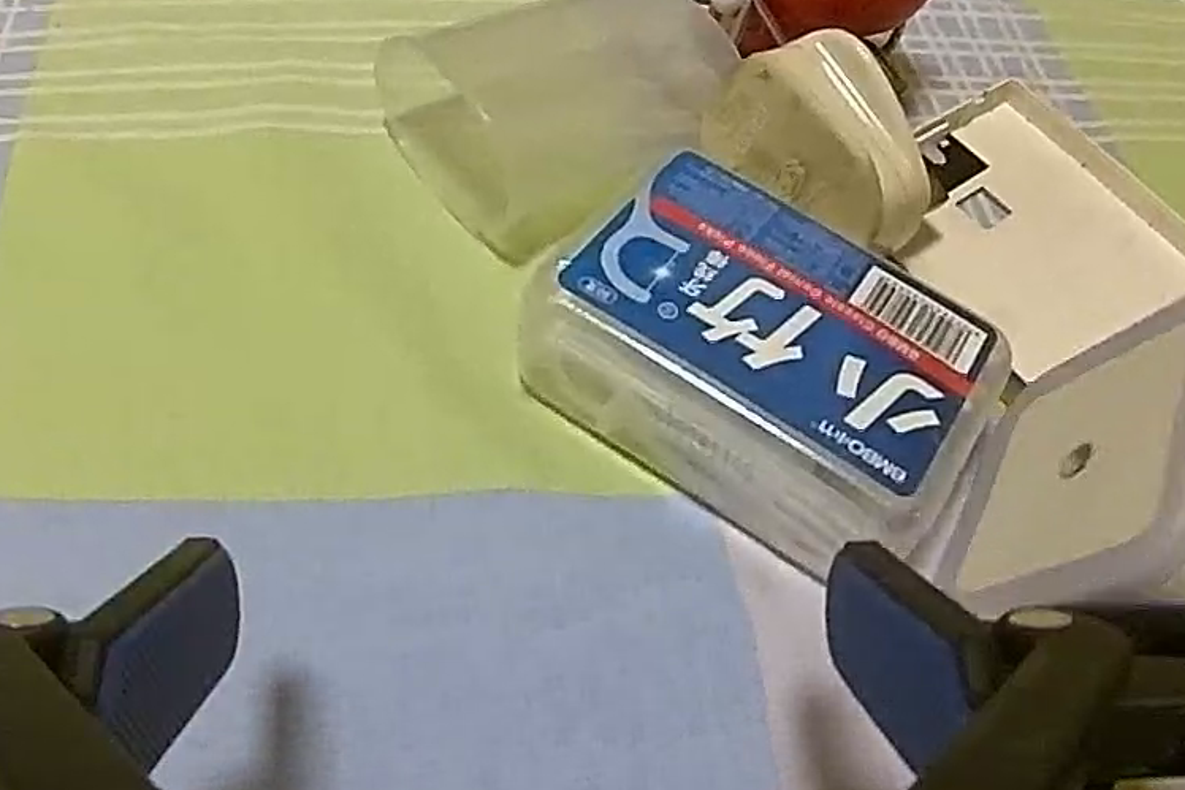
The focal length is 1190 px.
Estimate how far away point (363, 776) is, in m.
0.181
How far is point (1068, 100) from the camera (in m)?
0.320
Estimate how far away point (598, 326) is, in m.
0.211
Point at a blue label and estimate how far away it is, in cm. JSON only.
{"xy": [772, 307], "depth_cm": 21.4}
